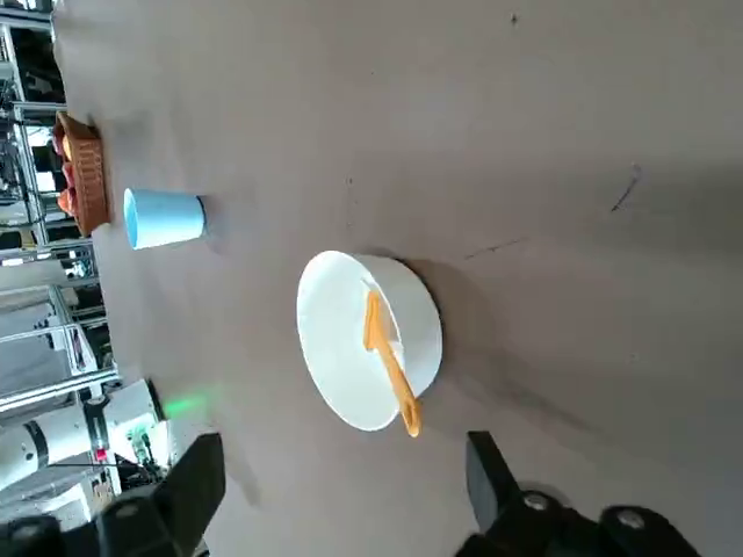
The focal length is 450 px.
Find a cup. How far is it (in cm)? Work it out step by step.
Location: (158, 217)
Opposite edges: (124, 220), (202, 207)
Size in pixels = √((202 - 124)² + (220 - 207)²) = 79 px
Physical size ≈ 10.1 cm
Depth = focal length × physical size / size in pixels = 450 × 10.1 / 79 = 57.5 cm
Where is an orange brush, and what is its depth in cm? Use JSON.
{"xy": [375, 337], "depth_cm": 30.5}
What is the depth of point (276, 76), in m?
0.39
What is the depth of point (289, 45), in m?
0.37
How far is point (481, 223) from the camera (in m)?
0.25
